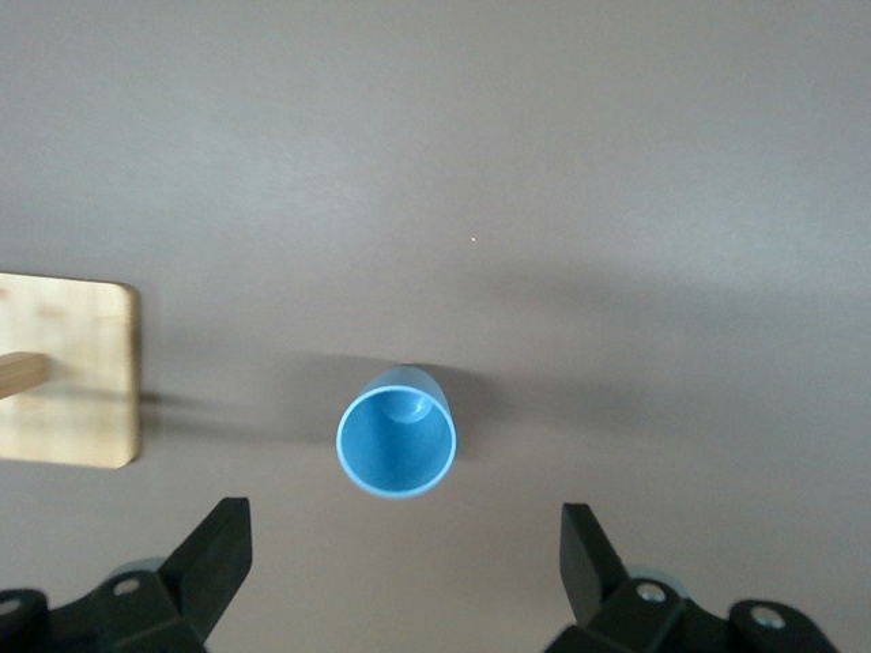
The cup is located 27.6 centimetres from the end effector's fingertips.
